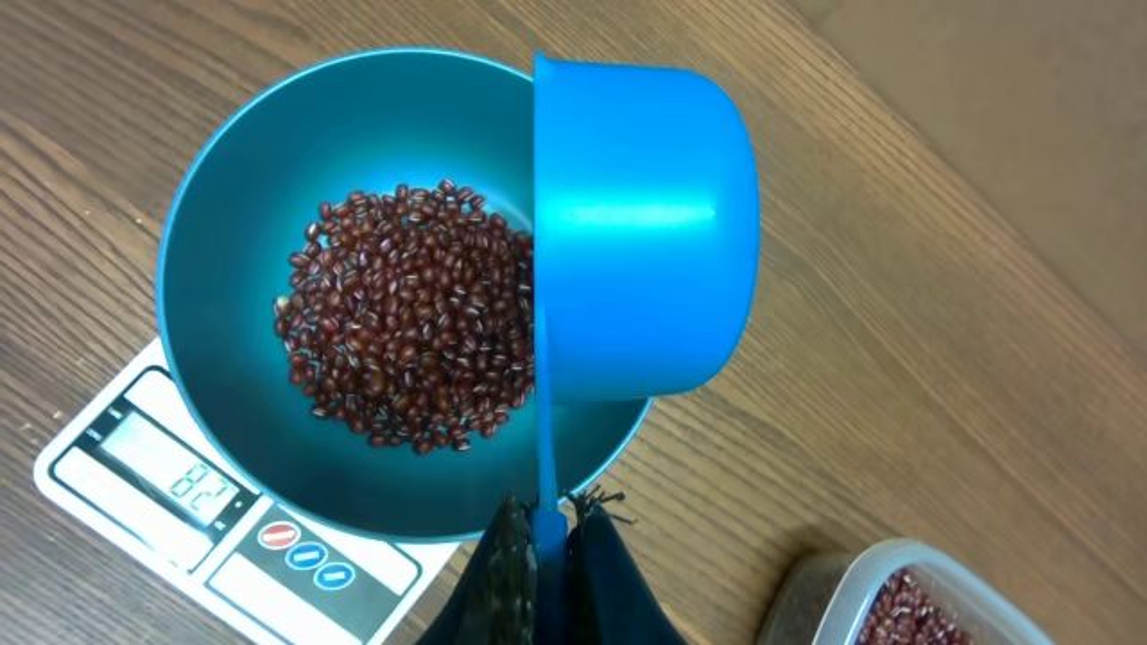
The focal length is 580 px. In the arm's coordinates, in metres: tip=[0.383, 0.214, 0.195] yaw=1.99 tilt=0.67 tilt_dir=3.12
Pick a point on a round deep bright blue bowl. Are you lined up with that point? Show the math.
Round deep bright blue bowl: at (388, 117)
Where the gripper would land if lowered vertically: (449, 465)
Gap right in the image: about -0.032 m
Gap up in the image: about 0.135 m
Image right, in the arm's axes = (cos(yaw), sin(yaw)) = (cos(1.99), sin(1.99)) = (-0.407, 0.913)
Image up, in the arm's axes = (-sin(yaw), cos(yaw)) = (-0.913, -0.407)
Move = gap right * image right + gap up * image up = -0.032 * (-0.407, 0.913) + 0.135 * (-0.913, -0.407) = (-0.110, -0.084) m
Target = tip + move = (0.383, 0.214) + (-0.110, -0.084) = (0.273, 0.130) m
Length of the move = sqrt((-0.110)^2 + (-0.084)^2) = 0.138 m
Lined up (within 0.02 m)? 0.138 >= 0.02, so no
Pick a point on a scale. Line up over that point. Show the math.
Scale: at (305, 583)
Where the gripper would land if lowered vertically: (449, 465)
Gap right in the image: about -0.053 m
Gap up in the image: about -0.050 m
Image right, in the arm's axes = (cos(yaw), sin(yaw)) = (cos(1.99), sin(1.99)) = (-0.407, 0.913)
Image up, in the arm's axes = (-sin(yaw), cos(yaw)) = (-0.913, -0.407)
Move = gap right * image right + gap up * image up = -0.053 * (-0.407, 0.913) + (-0.050) * (-0.913, -0.407) = (0.067, -0.028) m
Target = tip + move = (0.383, 0.214) + (0.067, -0.028) = (0.450, 0.186) m
Length of the move = sqrt(0.067^2 + (-0.028)^2) = 0.073 m
Lined up before moving (within 0.02 m)? 0.073 >= 0.02, so no
